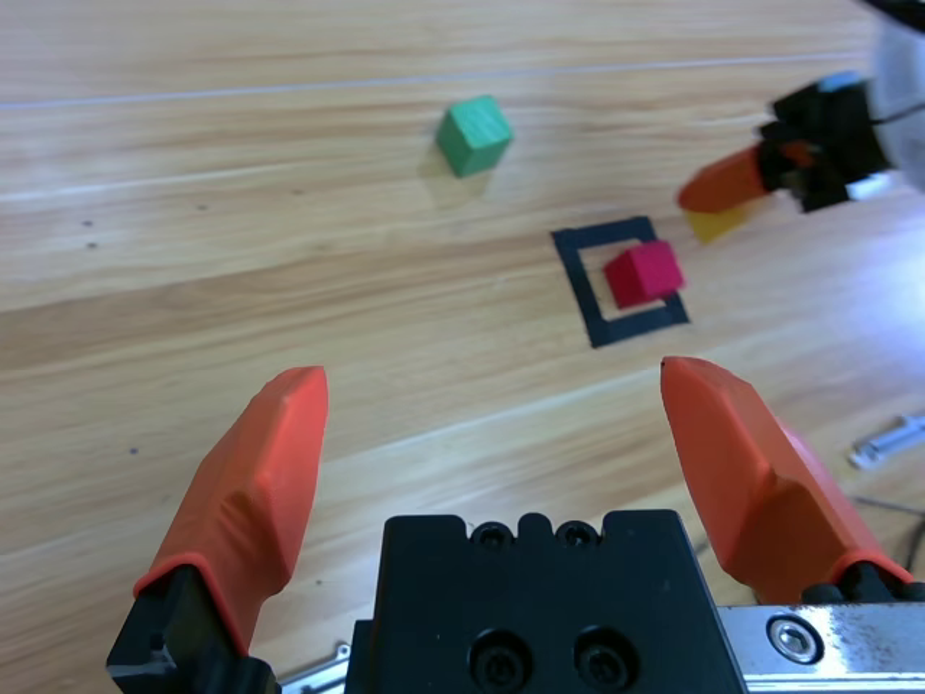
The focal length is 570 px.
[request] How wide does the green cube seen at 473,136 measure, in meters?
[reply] 0.05 m
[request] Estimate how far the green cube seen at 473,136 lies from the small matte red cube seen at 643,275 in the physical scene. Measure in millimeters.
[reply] 165 mm
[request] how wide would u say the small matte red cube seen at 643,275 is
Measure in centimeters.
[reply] 5 cm
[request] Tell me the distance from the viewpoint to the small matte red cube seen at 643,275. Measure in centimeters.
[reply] 43 cm
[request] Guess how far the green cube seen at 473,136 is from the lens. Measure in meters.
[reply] 0.42 m
